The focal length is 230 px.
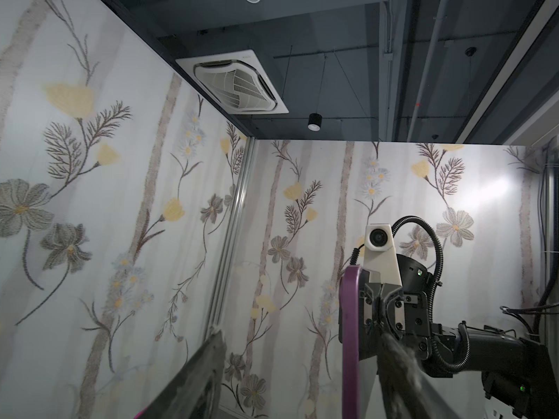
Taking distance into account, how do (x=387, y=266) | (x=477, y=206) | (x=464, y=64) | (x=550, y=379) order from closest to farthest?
(x=387, y=266) → (x=550, y=379) → (x=477, y=206) → (x=464, y=64)

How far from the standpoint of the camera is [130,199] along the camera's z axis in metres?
0.65

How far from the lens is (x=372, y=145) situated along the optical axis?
0.85 metres

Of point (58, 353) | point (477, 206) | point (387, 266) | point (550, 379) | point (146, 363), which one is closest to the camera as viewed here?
point (387, 266)

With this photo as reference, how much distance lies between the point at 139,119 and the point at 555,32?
339.3 cm

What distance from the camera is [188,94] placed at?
769 millimetres

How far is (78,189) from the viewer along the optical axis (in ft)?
1.79

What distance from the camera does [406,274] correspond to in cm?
35.7

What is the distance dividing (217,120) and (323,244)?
0.58 meters

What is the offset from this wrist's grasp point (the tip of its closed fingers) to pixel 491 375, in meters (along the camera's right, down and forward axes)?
(0.377, 0.231, 0.297)

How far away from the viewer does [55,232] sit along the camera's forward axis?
1.703ft

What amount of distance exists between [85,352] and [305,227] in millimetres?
677

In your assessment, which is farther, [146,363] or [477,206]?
[146,363]

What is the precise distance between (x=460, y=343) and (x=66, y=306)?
75.4 cm

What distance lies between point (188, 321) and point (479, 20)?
342.0cm

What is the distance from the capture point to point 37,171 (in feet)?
1.59

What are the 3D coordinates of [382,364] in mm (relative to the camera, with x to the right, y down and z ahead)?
(37, 51, 80)

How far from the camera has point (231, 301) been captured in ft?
3.13

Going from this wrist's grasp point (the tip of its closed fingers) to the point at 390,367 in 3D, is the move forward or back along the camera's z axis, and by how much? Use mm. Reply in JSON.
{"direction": "back", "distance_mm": 21}

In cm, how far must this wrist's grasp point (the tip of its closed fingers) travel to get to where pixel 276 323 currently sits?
84.5

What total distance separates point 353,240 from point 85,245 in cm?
74.3

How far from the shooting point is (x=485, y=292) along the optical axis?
0.64 metres

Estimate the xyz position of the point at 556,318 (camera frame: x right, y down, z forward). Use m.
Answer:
(0.702, 0.258, 0.530)

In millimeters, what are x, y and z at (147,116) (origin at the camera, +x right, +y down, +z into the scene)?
(-349, -235, 661)

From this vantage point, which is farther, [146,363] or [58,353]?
[146,363]

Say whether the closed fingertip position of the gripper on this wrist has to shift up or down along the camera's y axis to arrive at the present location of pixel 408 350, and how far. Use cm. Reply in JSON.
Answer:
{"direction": "down", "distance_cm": 9.8}

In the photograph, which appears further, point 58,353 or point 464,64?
point 464,64
